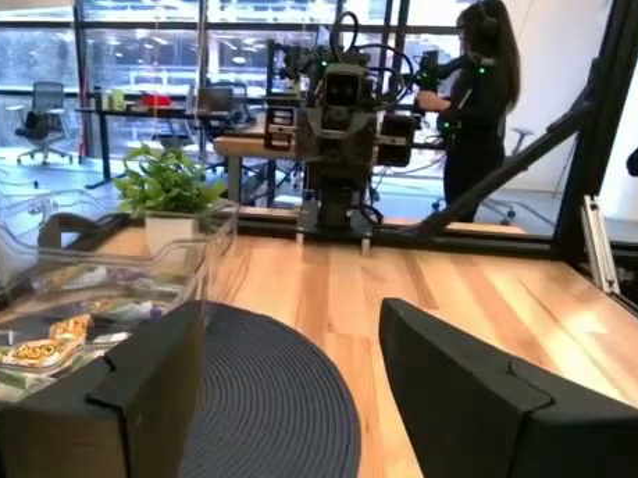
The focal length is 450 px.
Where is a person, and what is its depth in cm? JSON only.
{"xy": [484, 85], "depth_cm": 191.2}
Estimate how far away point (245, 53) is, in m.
4.56
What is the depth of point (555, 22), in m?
3.58
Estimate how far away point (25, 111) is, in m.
4.98
